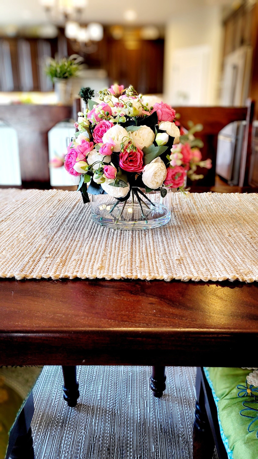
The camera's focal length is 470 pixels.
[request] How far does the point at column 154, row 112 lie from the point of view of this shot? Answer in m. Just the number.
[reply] 1.47
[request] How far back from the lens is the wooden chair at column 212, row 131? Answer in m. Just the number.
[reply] 2.21
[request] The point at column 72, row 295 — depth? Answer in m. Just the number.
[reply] 1.26
